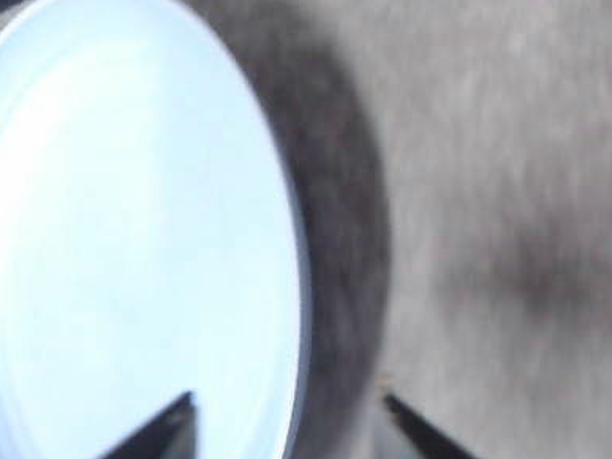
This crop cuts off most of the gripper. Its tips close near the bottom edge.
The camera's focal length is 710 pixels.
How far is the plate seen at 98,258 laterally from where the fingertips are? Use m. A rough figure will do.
left by 0.07
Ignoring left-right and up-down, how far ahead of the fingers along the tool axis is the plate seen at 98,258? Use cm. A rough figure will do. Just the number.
13
